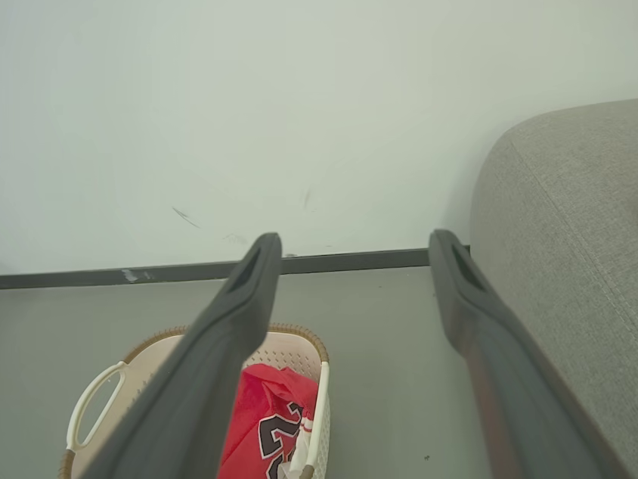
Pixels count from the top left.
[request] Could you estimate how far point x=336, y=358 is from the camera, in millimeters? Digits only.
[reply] 636
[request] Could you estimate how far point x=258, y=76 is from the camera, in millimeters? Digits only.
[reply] 550
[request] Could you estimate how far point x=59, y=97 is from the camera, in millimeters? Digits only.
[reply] 619
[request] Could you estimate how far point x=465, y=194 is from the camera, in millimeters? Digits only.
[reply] 631
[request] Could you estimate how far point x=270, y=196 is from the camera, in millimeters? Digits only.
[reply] 692
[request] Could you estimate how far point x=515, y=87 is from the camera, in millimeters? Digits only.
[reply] 505
